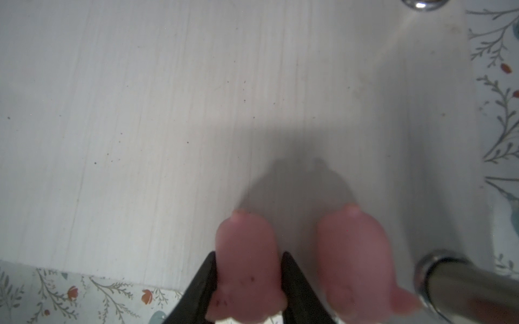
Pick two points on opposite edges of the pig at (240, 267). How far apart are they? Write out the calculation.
Real size ≈ 2.9 cm
Edge pixels: (216, 264), (280, 272)
Apparent size = √((280 - 216)² + (272 - 264)²) = 64 px
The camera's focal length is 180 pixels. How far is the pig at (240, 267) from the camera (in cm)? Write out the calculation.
Distance from the camera = focal length × real size / apparent size = 180 × 2.9 / 64 = 8.2 cm
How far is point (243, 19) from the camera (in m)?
0.124
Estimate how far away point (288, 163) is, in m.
0.106
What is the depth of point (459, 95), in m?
0.100
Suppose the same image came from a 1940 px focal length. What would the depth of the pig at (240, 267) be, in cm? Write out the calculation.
Distance from the camera = focal length × real size / apparent size = 1940 × 2.9 / 64 = 87.9 cm
